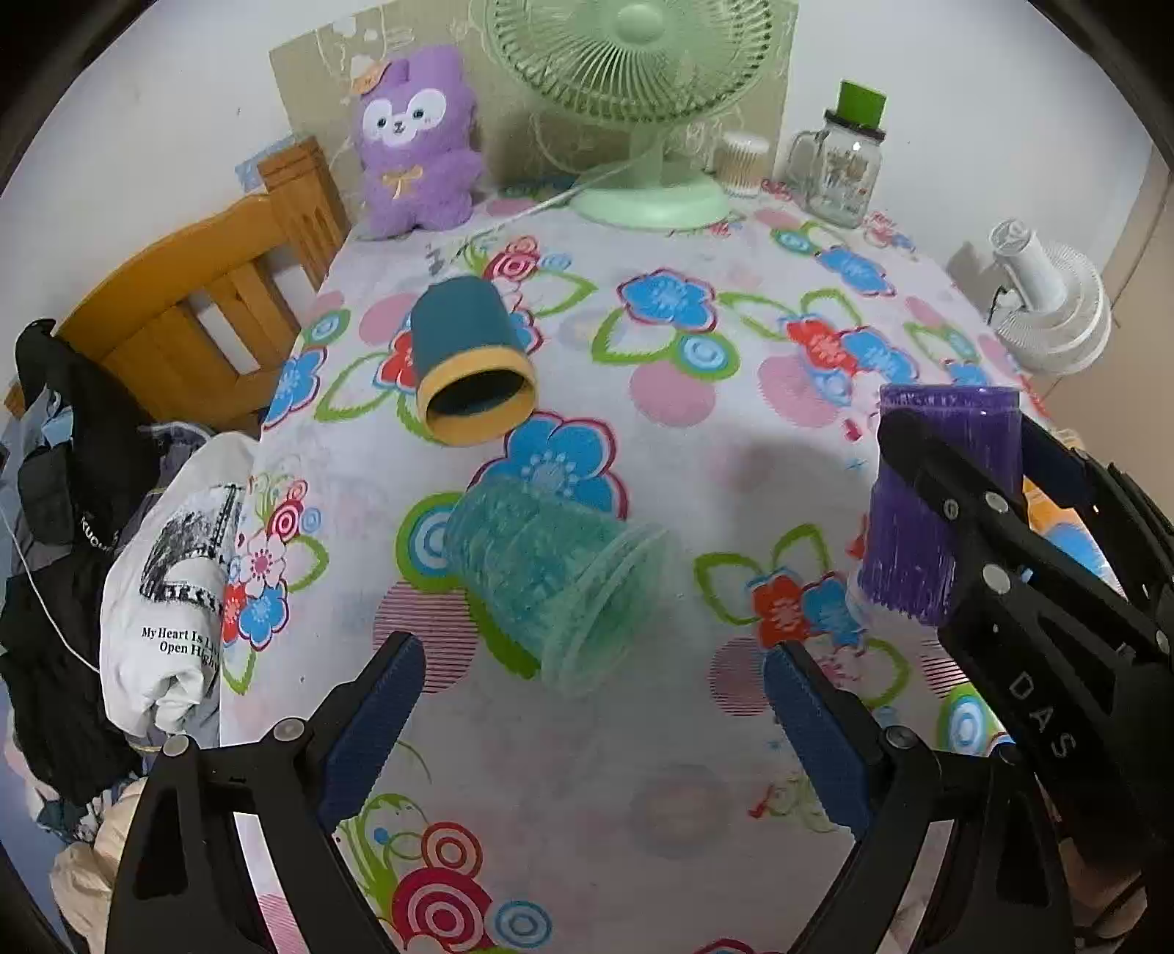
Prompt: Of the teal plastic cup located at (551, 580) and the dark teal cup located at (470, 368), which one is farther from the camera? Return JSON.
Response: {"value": "dark teal cup"}

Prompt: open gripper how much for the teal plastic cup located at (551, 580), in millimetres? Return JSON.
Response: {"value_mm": 58}

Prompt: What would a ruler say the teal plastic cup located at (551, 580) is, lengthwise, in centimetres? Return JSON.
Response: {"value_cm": 9.9}

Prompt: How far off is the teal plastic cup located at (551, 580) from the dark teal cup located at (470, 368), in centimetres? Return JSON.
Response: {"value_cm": 12.3}

